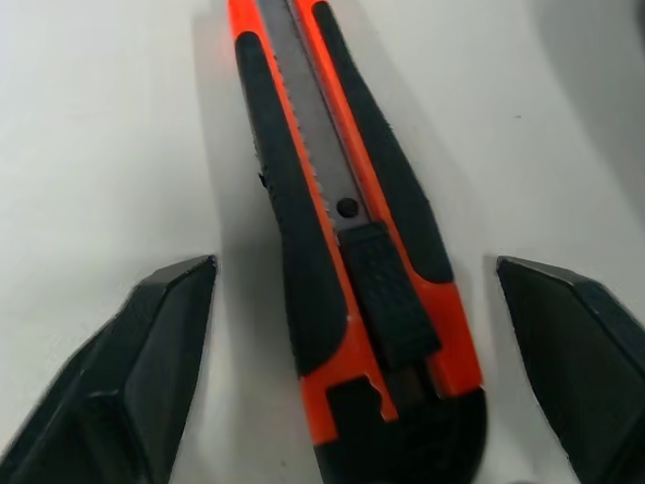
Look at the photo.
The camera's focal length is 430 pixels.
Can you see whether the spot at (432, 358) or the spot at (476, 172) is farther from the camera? The spot at (476, 172)
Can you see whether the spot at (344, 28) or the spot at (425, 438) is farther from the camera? The spot at (344, 28)
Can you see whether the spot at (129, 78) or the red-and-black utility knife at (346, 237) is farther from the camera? The spot at (129, 78)
